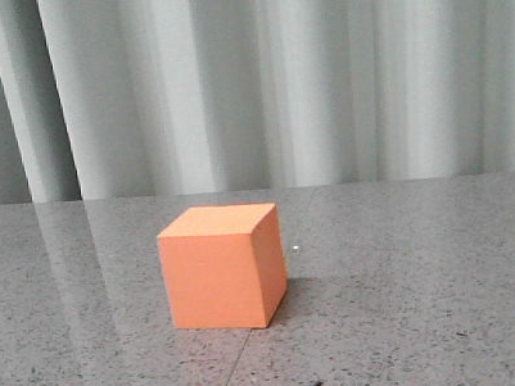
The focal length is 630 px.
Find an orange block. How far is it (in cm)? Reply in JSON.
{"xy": [221, 251], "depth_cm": 37.6}
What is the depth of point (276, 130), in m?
0.709
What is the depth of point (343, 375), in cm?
32.9
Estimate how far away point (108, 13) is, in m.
0.686
